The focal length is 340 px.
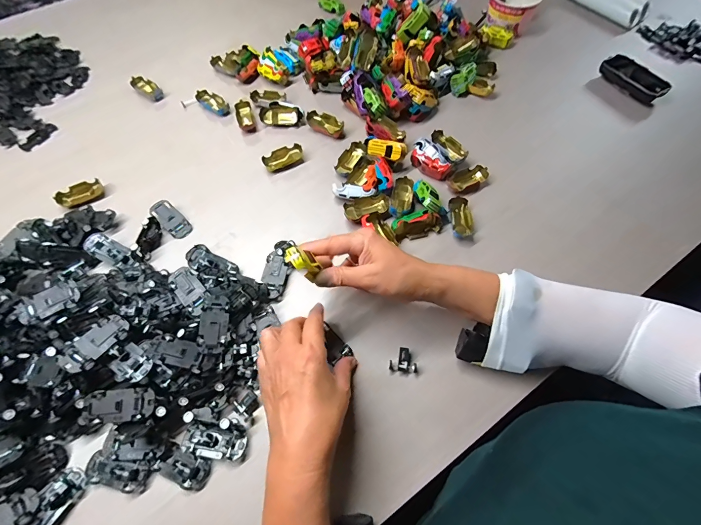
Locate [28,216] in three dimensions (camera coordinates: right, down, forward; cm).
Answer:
(-47.3, -6.8, 49.7)

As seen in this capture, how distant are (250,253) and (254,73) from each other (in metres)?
0.38

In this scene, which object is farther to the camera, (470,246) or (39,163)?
(39,163)

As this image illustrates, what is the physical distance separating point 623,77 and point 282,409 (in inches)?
28.44

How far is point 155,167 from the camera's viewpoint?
0.54 metres

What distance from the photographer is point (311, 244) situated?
352 millimetres

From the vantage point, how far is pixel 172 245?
47.6cm

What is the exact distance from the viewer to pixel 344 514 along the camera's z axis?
1.047ft

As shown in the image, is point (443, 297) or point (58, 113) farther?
point (58, 113)

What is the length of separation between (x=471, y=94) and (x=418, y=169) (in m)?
0.21

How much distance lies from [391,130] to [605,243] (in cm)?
42.5

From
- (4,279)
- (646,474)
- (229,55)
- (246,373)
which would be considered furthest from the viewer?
(229,55)

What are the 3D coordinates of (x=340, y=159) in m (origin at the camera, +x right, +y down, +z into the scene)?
(-0.016, -0.162, 0.533)

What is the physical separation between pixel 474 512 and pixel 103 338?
1.226 ft

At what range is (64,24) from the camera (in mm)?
761

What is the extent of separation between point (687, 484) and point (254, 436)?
344 mm

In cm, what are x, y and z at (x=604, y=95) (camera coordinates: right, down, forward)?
(43.4, -28.5, 57.9)

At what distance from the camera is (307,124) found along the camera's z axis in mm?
579

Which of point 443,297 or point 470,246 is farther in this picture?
point 470,246

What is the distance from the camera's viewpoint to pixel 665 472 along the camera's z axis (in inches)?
7.35

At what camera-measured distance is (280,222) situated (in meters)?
0.49

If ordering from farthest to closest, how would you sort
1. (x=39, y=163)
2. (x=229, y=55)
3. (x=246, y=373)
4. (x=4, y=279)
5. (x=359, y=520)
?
(x=229, y=55)
(x=39, y=163)
(x=4, y=279)
(x=246, y=373)
(x=359, y=520)

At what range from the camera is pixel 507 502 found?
0.22 m
